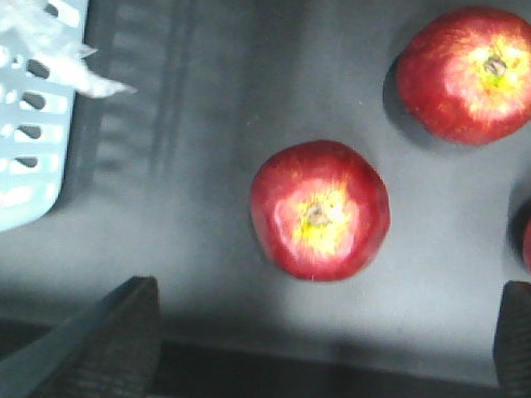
Input: Can you confirm the jaws are lined up with the dark red apple at (474, 71) to within 30 millimeters? Write 1 for yes and 0 for no.
Output: 0
Input: Is the dark red apple at (474, 71) still farther away than 360 millimeters along the line the tool tip is pointing? Write 1 for yes and 0 for no.
Output: 0
